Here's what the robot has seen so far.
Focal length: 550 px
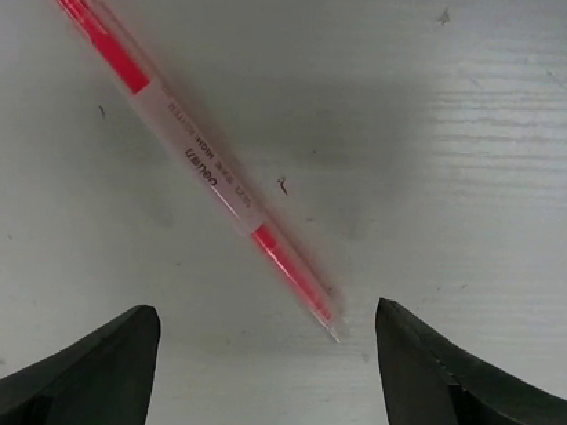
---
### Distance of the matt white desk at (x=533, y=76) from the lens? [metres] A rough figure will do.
0.13 metres.

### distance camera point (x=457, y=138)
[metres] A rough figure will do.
0.14 metres.

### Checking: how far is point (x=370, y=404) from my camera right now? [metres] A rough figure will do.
0.22 metres.

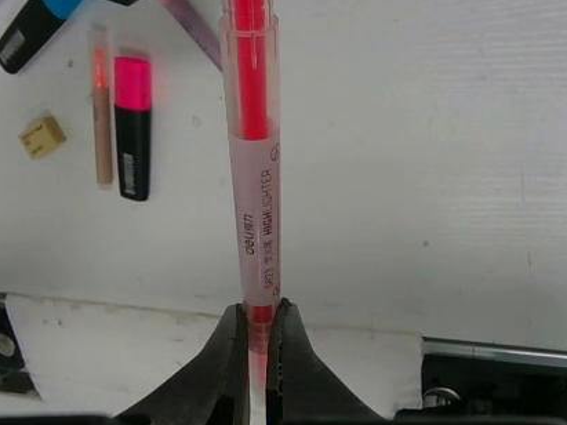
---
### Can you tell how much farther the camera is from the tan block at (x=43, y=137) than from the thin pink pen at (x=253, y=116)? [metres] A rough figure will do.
0.33 metres.

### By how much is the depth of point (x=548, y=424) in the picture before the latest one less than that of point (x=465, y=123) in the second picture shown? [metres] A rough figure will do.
0.26 metres.

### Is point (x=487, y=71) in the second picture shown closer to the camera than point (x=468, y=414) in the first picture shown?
No.

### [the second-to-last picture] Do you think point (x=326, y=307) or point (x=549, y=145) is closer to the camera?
Point (x=549, y=145).

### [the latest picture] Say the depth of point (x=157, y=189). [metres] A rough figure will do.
0.42 metres.

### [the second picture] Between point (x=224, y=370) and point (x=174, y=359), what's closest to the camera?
Point (x=224, y=370).

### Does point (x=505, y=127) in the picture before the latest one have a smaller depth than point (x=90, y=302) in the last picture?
Yes.

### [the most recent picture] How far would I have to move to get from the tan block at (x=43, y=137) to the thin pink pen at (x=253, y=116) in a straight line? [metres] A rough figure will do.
0.38 metres.

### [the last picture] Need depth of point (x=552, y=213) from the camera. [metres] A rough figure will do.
0.33 metres.

